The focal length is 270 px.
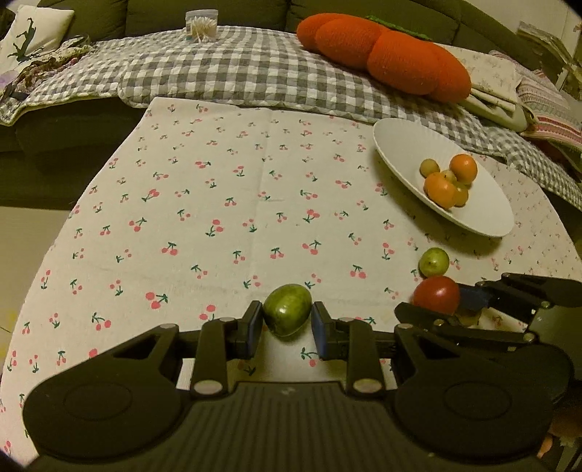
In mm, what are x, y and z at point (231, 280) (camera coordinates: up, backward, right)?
(-27, -192, -41)

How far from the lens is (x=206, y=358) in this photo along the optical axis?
76mm

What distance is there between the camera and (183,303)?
175mm

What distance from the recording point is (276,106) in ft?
1.185

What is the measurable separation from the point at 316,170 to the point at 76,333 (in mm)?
275

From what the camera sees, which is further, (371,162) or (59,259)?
(371,162)

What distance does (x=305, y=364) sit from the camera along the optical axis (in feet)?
0.534

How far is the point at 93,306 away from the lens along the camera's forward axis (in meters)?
0.157

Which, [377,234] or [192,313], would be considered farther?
[377,234]

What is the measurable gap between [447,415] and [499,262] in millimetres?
296

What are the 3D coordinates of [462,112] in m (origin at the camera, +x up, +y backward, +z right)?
(0.283, -0.442, 0.377)

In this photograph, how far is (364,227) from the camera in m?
0.248

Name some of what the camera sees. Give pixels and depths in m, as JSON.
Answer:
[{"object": "dark green fruit", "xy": [286, 314], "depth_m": 0.143}, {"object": "grey checked blanket", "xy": [237, 72], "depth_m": 0.342}, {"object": "orange pumpkin cushion", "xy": [385, 58], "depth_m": 0.327}]

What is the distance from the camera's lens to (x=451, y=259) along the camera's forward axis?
237 mm

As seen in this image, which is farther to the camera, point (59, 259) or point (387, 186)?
point (387, 186)

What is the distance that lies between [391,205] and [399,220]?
0.067 ft

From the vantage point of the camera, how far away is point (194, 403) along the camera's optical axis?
5.5 cm

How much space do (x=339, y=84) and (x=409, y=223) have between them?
0.258m
